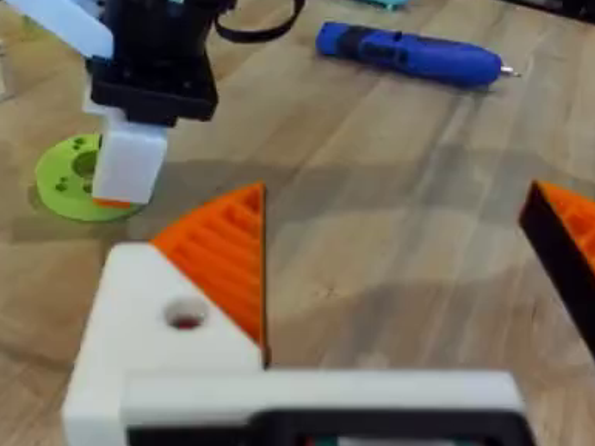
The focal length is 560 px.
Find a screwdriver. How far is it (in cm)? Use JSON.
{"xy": [456, 64], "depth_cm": 60.6}
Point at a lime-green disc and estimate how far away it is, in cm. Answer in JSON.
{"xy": [65, 168], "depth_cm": 41.2}
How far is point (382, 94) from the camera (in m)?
0.597
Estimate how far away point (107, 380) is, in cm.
12.0
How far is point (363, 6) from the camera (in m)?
0.799
